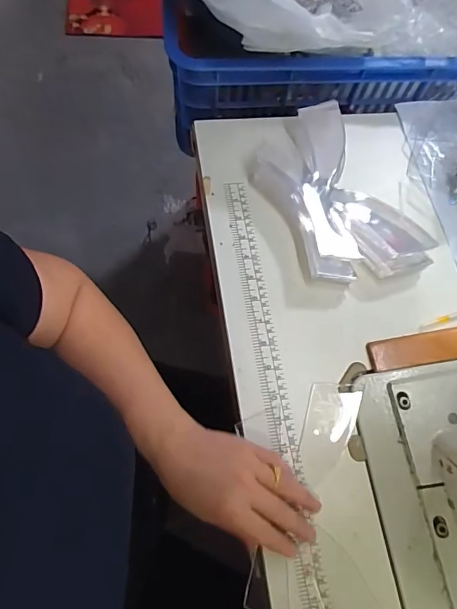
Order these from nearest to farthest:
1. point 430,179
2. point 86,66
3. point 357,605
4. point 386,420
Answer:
point 357,605
point 386,420
point 430,179
point 86,66

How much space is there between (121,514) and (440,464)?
288 millimetres

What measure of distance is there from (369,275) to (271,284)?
11.1 centimetres

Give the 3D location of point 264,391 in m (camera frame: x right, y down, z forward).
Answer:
(0.036, 0.087, 0.449)

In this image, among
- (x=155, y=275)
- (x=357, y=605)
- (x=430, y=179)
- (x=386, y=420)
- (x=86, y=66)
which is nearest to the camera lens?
(x=357, y=605)

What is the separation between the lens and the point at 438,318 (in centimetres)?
49.3

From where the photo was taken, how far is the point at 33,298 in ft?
1.093

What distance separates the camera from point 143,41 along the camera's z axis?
160.4 centimetres

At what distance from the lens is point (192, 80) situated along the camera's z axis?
0.565m

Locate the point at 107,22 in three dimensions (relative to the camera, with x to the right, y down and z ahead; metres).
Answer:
(-0.445, -1.038, 1.643)

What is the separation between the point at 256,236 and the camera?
51.6 cm

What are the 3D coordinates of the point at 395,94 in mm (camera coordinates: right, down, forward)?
(236, -296, 630)

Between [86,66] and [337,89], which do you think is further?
[86,66]

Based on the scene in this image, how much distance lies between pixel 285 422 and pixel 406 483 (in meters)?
0.125

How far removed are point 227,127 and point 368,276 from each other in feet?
0.871

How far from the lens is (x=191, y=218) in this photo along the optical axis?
1.150m

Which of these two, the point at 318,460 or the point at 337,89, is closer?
the point at 318,460

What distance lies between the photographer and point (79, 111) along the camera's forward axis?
159.9 cm

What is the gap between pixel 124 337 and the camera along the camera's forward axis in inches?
16.91

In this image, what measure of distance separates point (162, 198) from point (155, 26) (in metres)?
0.862

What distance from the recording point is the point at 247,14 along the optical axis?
1.559 ft

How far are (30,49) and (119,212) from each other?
0.759 meters

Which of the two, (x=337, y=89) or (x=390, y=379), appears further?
(x=337, y=89)
